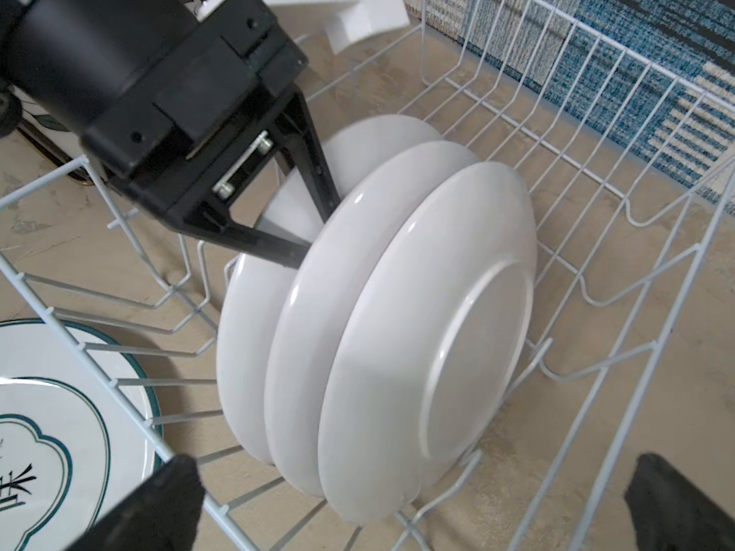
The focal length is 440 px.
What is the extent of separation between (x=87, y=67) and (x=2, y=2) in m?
0.023

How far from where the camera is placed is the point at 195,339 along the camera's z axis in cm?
35.2

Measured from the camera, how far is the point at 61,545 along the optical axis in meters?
0.291

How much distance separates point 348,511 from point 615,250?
333 millimetres

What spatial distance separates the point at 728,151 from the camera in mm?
422

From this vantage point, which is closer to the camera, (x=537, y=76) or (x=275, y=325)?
(x=275, y=325)

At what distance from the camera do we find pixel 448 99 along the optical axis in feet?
1.602

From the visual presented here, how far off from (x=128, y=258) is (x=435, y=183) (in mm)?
283

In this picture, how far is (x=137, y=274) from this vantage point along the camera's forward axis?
374 mm

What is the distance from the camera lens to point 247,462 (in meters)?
0.316

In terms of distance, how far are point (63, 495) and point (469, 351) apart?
26.1cm

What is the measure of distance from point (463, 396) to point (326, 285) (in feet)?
0.313

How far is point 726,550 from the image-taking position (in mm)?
65

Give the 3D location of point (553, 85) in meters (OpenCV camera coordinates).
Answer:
(0.233, -0.222, 0.511)

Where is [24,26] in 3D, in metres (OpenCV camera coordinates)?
(-0.095, -0.066, 0.129)

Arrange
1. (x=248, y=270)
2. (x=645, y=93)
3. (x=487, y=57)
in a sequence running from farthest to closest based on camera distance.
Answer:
(x=487, y=57) → (x=645, y=93) → (x=248, y=270)

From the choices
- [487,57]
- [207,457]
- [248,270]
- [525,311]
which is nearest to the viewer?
[248,270]

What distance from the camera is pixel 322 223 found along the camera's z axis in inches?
7.66

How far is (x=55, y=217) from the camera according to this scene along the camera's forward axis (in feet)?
1.298

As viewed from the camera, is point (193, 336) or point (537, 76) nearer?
point (193, 336)

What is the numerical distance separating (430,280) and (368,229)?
3.4 cm

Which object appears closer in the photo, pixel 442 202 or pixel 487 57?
pixel 442 202

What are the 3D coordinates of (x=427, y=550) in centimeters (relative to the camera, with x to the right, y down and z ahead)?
(4.0, 16.2, 29.3)
